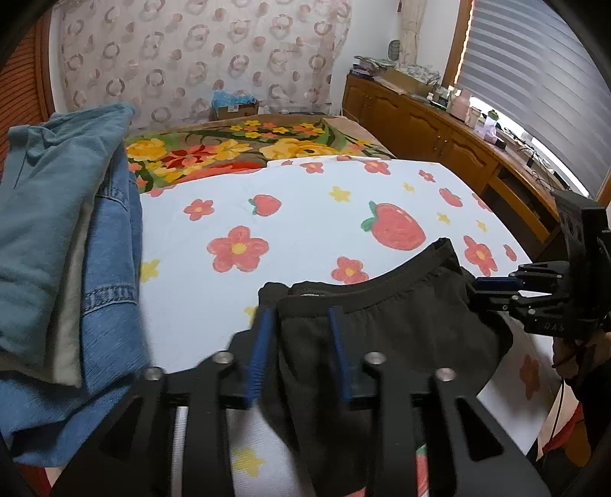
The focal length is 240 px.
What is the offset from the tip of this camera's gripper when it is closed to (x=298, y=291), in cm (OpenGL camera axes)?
(-0.1, 1.1, -3.8)

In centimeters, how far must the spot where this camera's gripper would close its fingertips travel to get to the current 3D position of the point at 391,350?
7.5

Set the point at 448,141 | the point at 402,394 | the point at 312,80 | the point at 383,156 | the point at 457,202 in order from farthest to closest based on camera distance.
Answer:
1. the point at 312,80
2. the point at 448,141
3. the point at 383,156
4. the point at 457,202
5. the point at 402,394

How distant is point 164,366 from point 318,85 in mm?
2032

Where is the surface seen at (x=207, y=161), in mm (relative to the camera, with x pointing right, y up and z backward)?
(-324, 342, -736)

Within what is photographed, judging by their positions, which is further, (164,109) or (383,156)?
(164,109)

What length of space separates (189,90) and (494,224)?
182.2 centimetres

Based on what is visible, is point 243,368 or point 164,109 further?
point 164,109

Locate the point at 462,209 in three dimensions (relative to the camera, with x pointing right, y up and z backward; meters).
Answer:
(0.255, 0.077, -0.300)

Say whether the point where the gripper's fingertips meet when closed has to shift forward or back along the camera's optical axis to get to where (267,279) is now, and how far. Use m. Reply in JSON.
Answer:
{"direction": "forward", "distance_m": 0.055}

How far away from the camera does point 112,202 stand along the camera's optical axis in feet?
0.39

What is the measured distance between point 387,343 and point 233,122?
1174 mm

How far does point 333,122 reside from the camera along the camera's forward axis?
1.13m

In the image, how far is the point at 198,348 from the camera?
14.4 centimetres

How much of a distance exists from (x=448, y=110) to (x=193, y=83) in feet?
5.81

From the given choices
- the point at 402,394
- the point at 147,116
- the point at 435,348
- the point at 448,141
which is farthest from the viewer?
the point at 147,116

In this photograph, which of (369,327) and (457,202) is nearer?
(369,327)

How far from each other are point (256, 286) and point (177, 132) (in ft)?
3.59

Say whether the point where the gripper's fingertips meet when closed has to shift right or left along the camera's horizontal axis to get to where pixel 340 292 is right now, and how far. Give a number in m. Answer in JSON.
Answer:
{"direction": "right", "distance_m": 0.030}

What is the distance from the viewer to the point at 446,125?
3.308 feet

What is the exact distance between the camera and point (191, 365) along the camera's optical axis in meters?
0.14

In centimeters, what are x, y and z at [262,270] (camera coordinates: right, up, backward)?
(-3.0, -1.0, -19.0)

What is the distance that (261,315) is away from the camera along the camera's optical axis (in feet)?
0.35

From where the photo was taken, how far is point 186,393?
0.06 meters

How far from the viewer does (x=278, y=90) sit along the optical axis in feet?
4.81

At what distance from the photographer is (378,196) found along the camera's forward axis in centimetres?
27.7

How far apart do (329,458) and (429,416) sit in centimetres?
8.0
